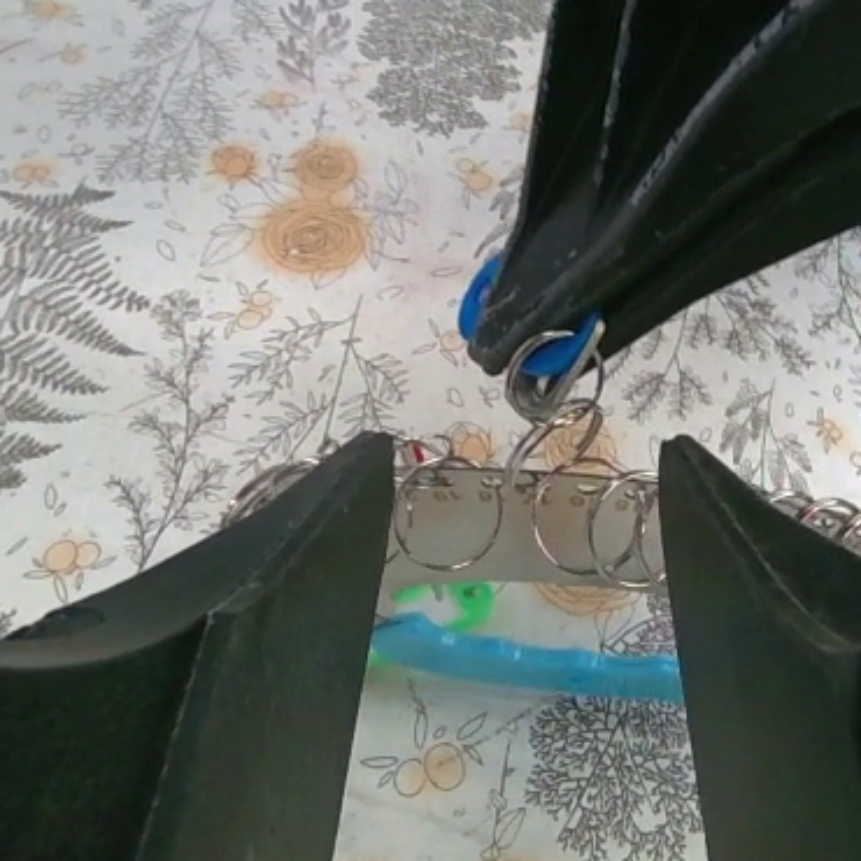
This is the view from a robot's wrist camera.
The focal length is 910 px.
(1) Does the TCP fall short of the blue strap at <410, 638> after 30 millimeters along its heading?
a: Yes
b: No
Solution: b: No
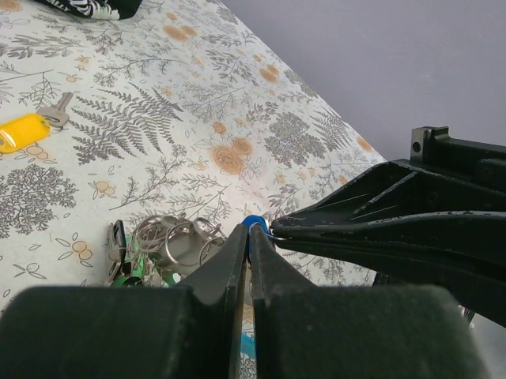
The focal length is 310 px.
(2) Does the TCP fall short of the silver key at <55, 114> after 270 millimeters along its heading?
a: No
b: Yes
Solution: a: No
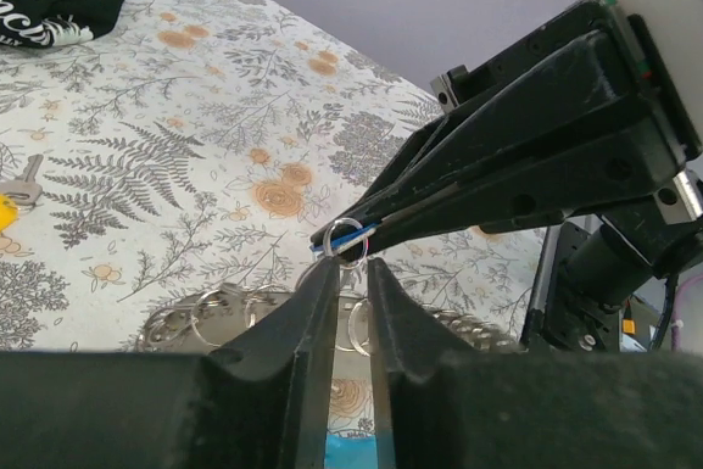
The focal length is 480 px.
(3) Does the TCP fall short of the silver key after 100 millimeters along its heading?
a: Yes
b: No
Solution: a: Yes
